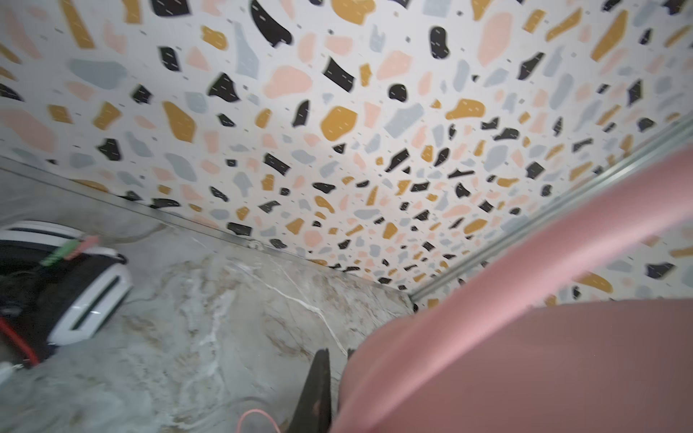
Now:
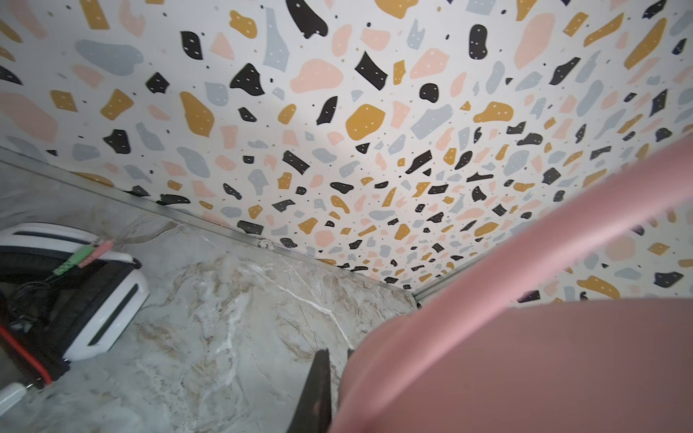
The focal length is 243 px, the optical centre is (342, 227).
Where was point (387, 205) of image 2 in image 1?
[371, 203]
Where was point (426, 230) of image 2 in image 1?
[413, 228]
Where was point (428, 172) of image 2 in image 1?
[407, 170]
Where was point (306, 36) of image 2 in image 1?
[274, 45]
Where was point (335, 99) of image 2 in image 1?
[307, 102]
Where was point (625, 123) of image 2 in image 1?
[603, 114]
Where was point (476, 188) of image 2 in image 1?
[459, 185]
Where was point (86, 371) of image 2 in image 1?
[74, 357]
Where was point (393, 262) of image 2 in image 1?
[385, 262]
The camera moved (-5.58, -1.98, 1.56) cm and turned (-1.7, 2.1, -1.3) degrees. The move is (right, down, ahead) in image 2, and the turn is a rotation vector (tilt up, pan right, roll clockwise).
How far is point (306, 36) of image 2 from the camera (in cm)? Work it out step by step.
Match in image 1: (274, 45)
Lens distortion: small, but non-square pixels can throw off triangulation
Depth ≈ 30.7 cm
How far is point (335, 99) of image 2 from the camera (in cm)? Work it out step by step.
Match in image 1: (307, 102)
Lens distortion: small, but non-square pixels can throw off triangulation
Depth ≈ 37.0 cm
